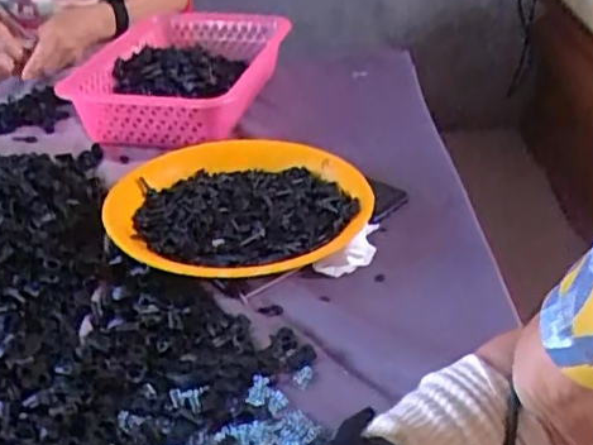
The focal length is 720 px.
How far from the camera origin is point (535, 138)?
5.964 ft

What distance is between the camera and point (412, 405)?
14.09 inches

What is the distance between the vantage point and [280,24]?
3.321 ft

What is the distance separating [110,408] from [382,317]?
0.23 m

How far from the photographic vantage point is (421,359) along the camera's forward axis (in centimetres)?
57.9

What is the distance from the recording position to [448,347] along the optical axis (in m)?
0.59

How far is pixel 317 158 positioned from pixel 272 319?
23.6cm

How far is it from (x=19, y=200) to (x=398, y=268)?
1.193 ft

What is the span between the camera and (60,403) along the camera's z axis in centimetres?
48.4

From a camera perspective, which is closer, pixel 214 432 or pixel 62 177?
pixel 214 432

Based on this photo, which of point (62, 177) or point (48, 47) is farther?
point (48, 47)

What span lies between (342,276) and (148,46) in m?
0.53

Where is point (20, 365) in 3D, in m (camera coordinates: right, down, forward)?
(-0.202, 0.105, 0.529)

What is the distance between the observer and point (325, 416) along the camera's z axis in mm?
498

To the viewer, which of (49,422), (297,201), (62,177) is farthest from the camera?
(62,177)

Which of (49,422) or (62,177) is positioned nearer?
(49,422)

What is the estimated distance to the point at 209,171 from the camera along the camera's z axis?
0.76 meters

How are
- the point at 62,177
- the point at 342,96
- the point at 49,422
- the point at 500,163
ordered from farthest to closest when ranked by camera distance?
the point at 500,163 > the point at 342,96 > the point at 62,177 > the point at 49,422

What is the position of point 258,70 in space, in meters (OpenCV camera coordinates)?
(-0.049, -0.197, 0.937)

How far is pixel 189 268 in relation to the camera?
593mm

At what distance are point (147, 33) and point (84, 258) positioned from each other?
47.4 cm

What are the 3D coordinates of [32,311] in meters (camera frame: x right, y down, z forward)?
(-0.215, 0.073, 0.589)

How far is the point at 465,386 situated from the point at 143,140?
0.59 metres
